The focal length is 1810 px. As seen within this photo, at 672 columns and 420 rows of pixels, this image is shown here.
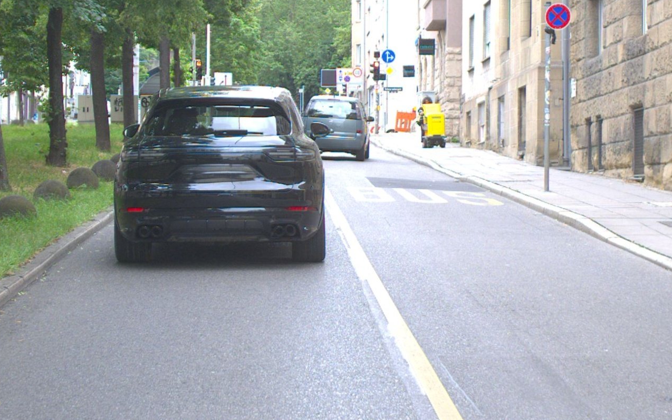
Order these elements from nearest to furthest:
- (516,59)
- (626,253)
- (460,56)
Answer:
(626,253) < (516,59) < (460,56)

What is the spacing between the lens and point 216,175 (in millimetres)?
15816

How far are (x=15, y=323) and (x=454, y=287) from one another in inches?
160

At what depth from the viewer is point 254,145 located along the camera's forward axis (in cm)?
1572

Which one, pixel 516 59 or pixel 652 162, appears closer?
pixel 652 162

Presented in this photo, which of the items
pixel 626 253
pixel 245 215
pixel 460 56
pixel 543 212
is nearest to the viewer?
pixel 245 215

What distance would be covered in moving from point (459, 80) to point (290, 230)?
49.2m

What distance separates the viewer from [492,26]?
54.1 metres

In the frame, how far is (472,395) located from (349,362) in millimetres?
1353

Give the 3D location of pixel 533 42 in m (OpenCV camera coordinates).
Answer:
(4.99, -4.20, 45.68)

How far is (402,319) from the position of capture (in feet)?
43.0

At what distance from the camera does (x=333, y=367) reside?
11.0 m

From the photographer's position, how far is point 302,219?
618 inches

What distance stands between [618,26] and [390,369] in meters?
23.7

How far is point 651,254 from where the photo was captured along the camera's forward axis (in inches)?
739

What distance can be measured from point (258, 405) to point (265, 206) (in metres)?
6.37

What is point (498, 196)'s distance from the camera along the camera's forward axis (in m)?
29.0

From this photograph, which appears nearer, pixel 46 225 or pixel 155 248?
pixel 155 248

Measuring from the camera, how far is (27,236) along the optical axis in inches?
690

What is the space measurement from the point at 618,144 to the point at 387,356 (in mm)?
22791

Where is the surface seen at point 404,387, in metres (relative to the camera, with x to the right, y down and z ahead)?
(0.39, 0.99, 10.15)

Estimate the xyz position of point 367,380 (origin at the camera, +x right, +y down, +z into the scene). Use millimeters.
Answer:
(179, 976, 10446)

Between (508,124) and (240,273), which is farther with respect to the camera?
(508,124)
